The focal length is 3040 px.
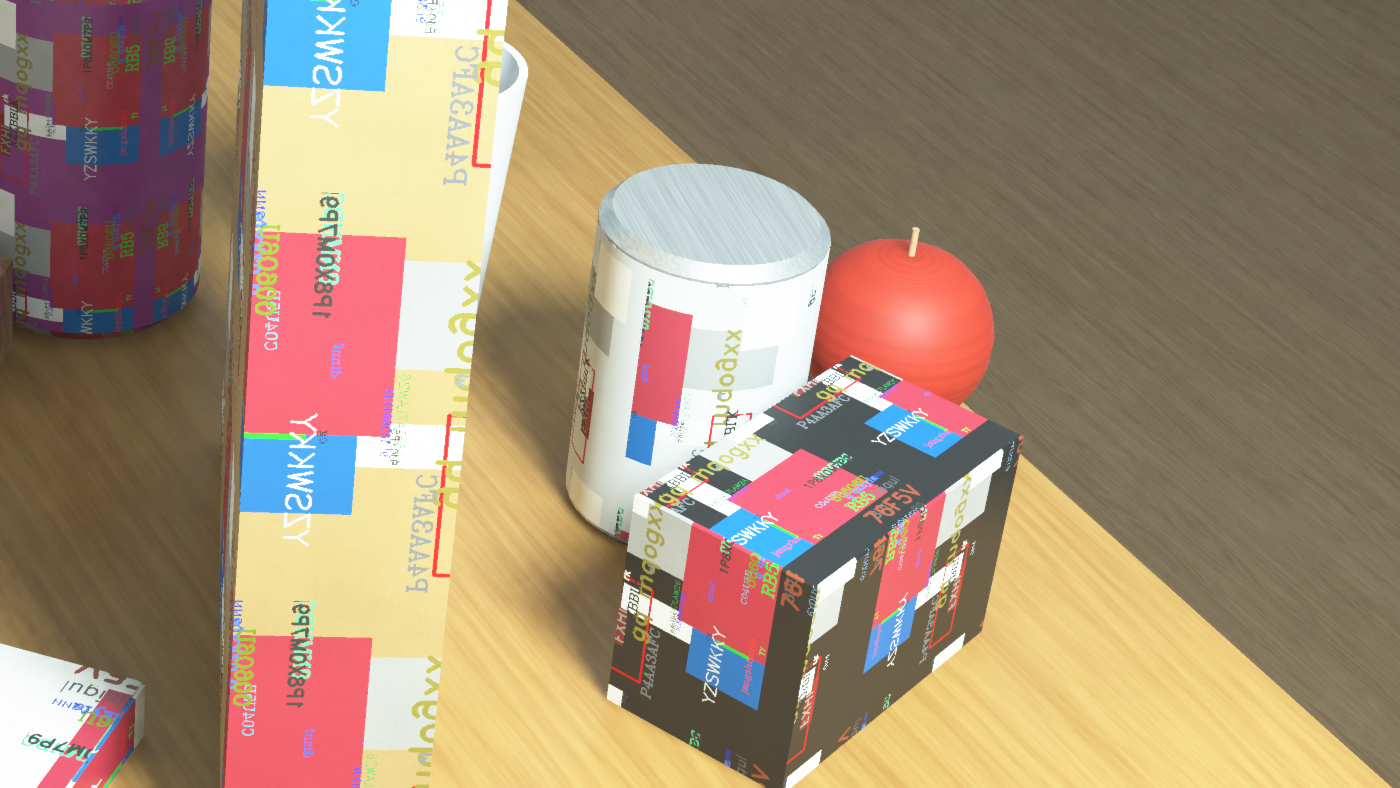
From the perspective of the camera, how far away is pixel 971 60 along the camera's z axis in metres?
3.16

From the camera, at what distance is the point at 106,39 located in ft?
3.25

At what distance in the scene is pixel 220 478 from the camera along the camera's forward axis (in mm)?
986

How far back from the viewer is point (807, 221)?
960 millimetres

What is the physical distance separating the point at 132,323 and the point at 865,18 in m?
2.22

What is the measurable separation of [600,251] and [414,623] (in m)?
0.19

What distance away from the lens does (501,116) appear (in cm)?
102.2

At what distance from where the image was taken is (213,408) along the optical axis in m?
1.03

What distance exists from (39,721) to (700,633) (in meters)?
0.19

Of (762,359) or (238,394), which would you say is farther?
(762,359)

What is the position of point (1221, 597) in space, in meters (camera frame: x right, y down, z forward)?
(0.407, 0.159, 2.369)

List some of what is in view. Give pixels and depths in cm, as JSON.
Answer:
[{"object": "box", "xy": [810, 570], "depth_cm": 85.6}]

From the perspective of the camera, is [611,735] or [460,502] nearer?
[611,735]

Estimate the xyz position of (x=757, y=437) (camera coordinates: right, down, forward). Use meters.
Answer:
(0.017, 0.013, 0.912)

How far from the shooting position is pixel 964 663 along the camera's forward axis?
95.7 centimetres

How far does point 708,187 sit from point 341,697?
0.24 metres

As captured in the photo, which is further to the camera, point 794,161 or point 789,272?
point 794,161

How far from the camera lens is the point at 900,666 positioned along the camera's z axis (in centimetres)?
92.6
